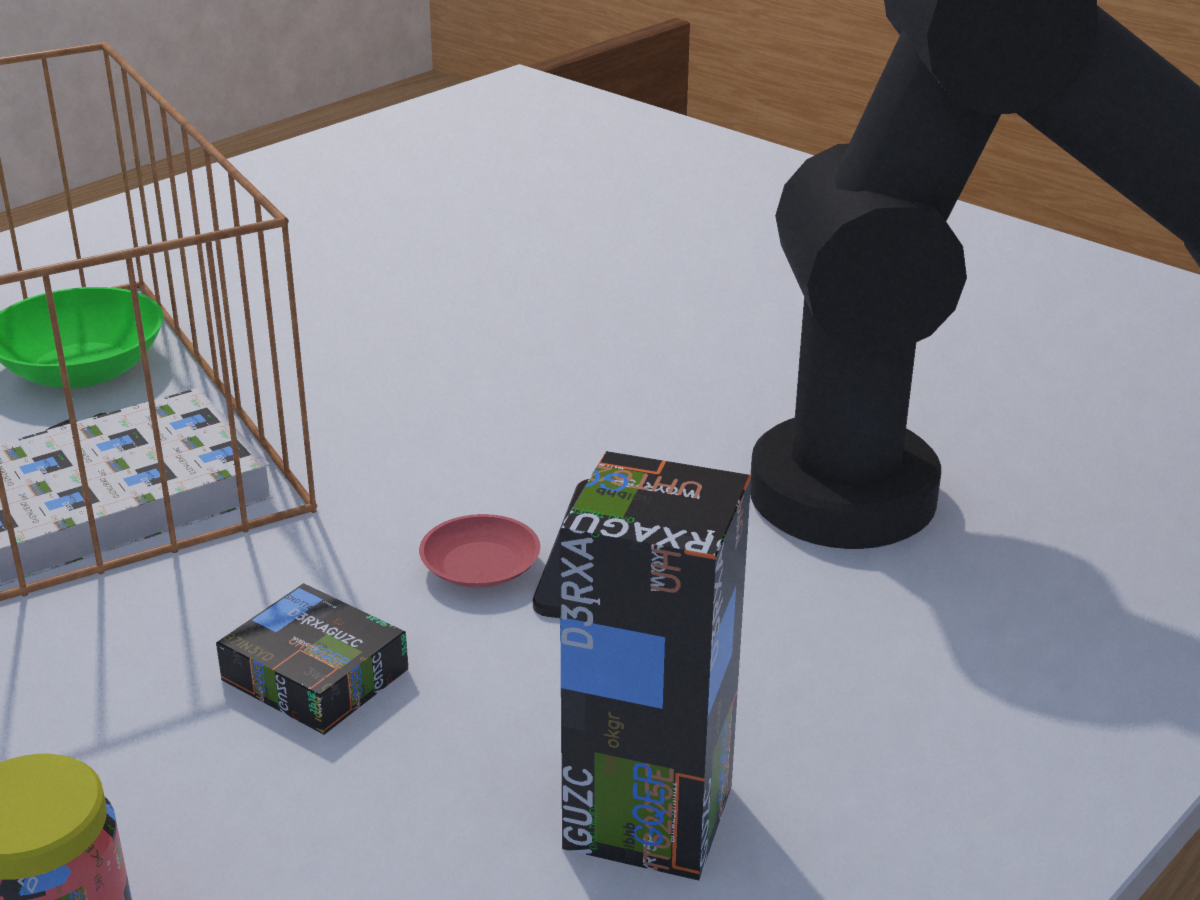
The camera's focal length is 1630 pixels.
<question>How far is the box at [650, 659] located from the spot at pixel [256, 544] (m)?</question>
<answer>0.402 meters.</answer>
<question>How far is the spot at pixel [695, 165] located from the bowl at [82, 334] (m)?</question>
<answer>0.645 meters.</answer>
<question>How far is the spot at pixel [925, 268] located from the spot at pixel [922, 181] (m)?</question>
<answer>0.052 meters.</answer>
